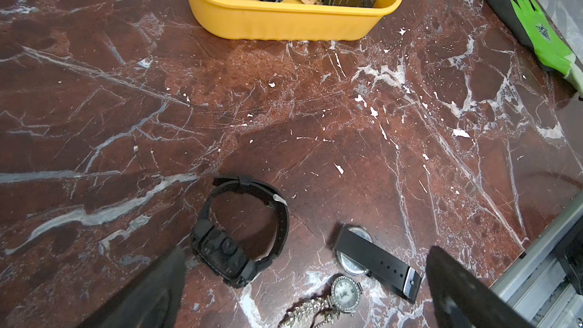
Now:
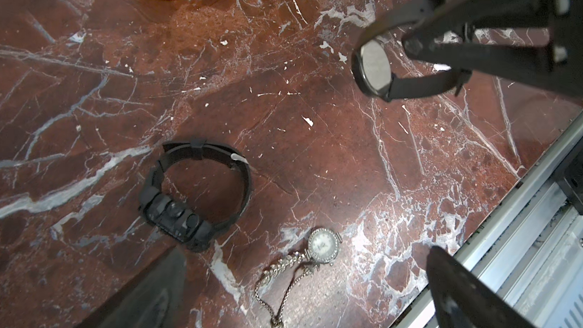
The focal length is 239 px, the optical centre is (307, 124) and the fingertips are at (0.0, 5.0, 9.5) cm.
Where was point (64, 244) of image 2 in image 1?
[109, 260]
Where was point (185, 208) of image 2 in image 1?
[237, 246]
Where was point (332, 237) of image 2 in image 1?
[354, 287]
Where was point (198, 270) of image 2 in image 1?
[227, 303]
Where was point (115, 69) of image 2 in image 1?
[175, 97]
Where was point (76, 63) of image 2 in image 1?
[140, 87]
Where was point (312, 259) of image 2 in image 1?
[333, 306]
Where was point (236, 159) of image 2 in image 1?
[277, 199]
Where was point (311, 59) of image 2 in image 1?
[346, 110]
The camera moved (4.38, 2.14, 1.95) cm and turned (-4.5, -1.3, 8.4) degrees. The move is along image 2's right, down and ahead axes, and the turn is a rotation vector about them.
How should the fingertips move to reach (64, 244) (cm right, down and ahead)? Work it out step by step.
In image 1: (109, 260)
Lens distortion: small
With the camera's turn undone = (109, 260) rotated by (4.5, 1.3, -8.4) degrees = (145, 259)
Shift in x = 145 - 64 = 81 px
Pixels from centre = 145 - 307 = -162 px
Depth = (focal length * move right - pixels from centre * move ahead) / shift = (239 * 4.38 - (-162) * 1.95) / 81 = (1046.82 - (-315.9)) / 81 = 1362.72 / 81 = 16.8 cm
Right of the camera ~ -17.2 cm
Down from the camera ~ 8.0 cm
From the fingertips = (right, down, depth) - fingertips = (-17.2, 8.0, 16.8) - (0.0, 5.0, 9.5) = (-17.2, 3.0, 7.3) cm
Between the fingers? no
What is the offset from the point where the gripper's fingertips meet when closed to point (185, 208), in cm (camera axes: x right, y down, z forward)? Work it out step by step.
In image 1: (237, 246)
Lens distortion: small
With the camera's turn undone = (237, 246) rotated by (4.5, 1.3, -8.4) degrees = (262, 231)
Shift in x = 262 - 185 = 77 px
Pixels from centre = 262 - 307 = -45 px
Depth = (focal length * move right - pixels from centre * move ahead) / shift = (239 * 4.38 - (-45) * 1.95) / 77 = (1046.82 - (-87.75)) / 77 = 1134.57 / 77 = 14.7 cm
Right of the camera ~ -7.4 cm
Down from the camera ~ 4.8 cm
From the fingertips = (right, down, depth) - fingertips = (-7.4, 4.8, 14.7) - (0.0, 5.0, 9.5) = (-7.4, -0.2, 5.2) cm
Between the fingers? no
